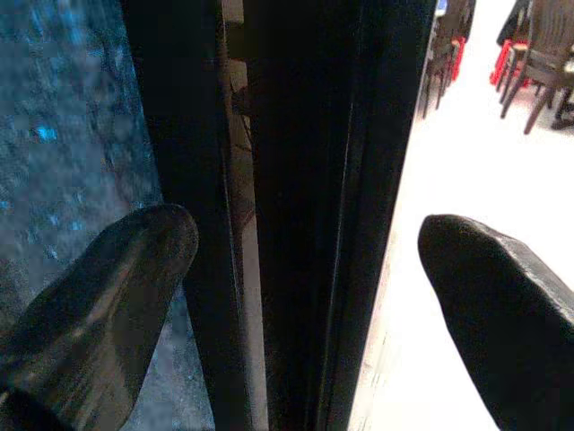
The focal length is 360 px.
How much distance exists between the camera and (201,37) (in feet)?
0.295

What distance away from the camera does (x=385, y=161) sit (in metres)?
0.109

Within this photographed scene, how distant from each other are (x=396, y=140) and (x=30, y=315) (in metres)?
0.094

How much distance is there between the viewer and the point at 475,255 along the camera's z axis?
0.079m

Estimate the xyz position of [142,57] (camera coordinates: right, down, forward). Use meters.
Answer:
(-0.037, -0.039, 0.092)

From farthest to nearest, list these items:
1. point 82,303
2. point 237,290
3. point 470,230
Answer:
point 237,290 → point 470,230 → point 82,303

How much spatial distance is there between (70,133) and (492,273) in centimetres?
11.5

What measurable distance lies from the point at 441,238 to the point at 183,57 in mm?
81

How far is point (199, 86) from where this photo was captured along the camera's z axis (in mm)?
95

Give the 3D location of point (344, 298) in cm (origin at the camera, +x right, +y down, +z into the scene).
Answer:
(2.3, 3.5, 14.6)

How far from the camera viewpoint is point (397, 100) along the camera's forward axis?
9.8 centimetres

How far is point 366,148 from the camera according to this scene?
108 millimetres

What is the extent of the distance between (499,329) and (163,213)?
7.6 cm

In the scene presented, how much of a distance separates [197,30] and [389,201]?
7.4cm

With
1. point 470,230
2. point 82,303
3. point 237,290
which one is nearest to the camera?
point 82,303

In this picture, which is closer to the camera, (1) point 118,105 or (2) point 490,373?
(2) point 490,373

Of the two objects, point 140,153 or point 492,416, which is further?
point 140,153

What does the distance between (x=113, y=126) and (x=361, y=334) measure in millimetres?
127

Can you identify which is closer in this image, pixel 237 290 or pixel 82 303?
pixel 82 303

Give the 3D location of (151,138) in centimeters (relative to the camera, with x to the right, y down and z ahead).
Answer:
(-4.0, -2.1, 10.7)

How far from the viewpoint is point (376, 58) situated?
0.307 feet

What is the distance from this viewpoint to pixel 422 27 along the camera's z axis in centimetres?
8.6

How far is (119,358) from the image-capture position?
0.062 metres
